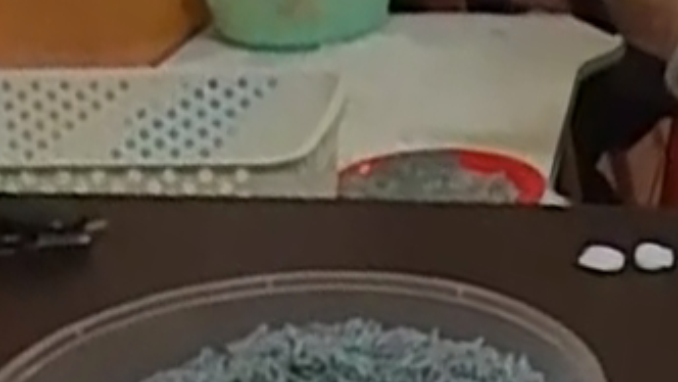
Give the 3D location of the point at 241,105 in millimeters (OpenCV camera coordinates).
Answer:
(-71, -63, 1104)

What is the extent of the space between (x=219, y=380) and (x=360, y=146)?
0.692 meters

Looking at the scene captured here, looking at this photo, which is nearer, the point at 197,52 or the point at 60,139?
the point at 60,139

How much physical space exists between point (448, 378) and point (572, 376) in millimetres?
53

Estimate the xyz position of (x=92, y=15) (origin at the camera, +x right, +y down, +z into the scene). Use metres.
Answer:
(-0.279, -0.200, 1.729)

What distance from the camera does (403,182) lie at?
117.0cm

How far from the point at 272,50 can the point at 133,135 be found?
0.570 metres

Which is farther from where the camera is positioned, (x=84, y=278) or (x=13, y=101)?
(x=13, y=101)

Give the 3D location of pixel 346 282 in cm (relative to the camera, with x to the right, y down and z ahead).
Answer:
(0.3, 4.1, 65.0)

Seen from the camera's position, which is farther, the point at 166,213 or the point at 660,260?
the point at 166,213

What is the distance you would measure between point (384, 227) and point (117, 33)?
0.967 metres

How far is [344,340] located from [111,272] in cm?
22.8

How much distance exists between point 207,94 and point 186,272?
0.997 feet

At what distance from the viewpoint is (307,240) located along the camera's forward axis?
850mm

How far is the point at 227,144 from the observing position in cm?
112.5

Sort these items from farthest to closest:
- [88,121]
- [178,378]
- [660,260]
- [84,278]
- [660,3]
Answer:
[88,121] > [660,3] > [84,278] > [660,260] > [178,378]

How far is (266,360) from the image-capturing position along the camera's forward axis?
2.079 ft

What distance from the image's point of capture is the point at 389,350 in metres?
0.629

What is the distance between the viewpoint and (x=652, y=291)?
725 millimetres

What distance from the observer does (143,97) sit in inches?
44.80

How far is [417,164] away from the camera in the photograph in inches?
47.71

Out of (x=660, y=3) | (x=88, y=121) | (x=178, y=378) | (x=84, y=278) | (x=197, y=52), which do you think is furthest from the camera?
(x=197, y=52)

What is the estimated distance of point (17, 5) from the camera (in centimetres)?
174.6
